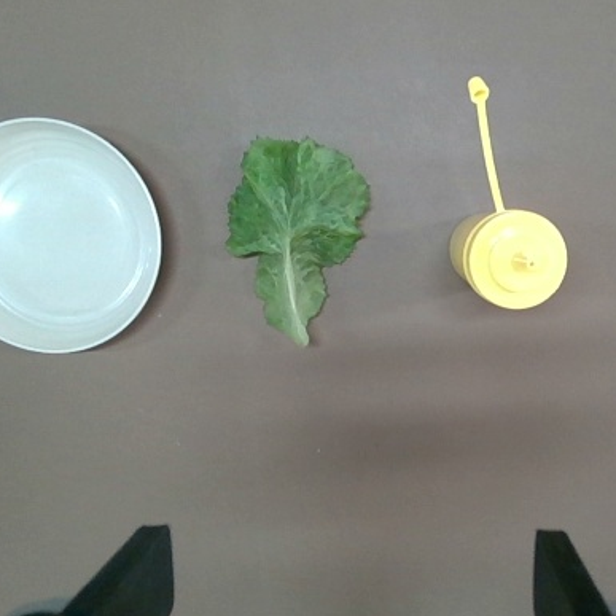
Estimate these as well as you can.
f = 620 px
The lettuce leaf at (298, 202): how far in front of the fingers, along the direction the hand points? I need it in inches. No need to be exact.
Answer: approximately 15 inches
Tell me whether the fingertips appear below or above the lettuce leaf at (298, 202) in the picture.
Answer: below
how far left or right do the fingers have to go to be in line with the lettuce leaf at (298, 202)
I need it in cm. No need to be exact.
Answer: left: 7 centimetres
